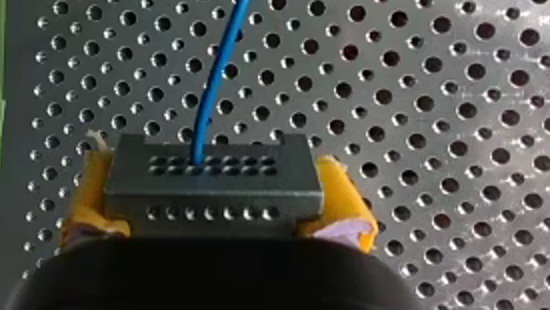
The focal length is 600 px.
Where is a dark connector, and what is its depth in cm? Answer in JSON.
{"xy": [215, 177], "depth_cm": 11.4}
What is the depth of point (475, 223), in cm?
31.1
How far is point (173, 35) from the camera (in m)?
0.326
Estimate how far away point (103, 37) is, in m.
0.336
